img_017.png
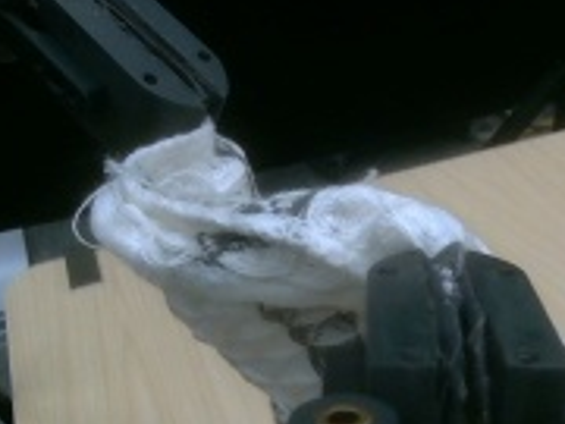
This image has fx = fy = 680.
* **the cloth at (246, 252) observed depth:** 110 mm
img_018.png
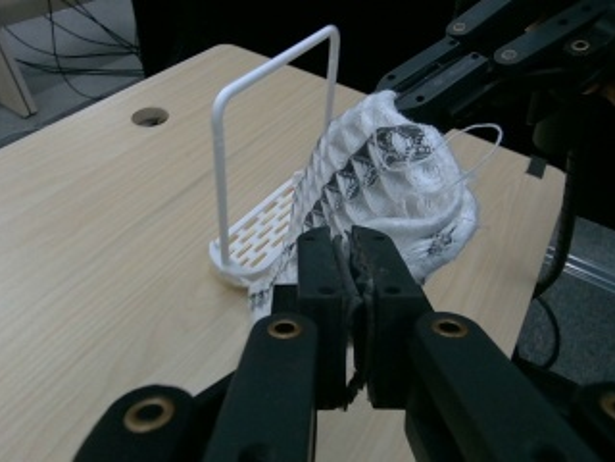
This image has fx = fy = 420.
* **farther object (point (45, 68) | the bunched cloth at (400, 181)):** point (45, 68)
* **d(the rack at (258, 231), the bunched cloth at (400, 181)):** 312 mm
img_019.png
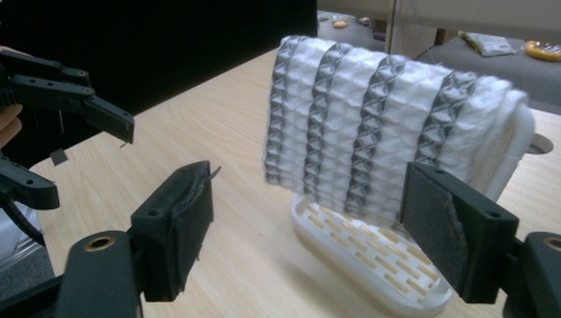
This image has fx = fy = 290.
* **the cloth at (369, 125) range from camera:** 167 mm
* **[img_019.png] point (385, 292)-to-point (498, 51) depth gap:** 1518 mm
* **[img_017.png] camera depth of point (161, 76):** 140 mm
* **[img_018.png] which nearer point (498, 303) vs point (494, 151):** point (498, 303)
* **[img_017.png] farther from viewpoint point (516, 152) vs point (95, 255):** point (516, 152)
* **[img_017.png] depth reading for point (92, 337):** 432 mm
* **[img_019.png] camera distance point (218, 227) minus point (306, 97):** 142 mm
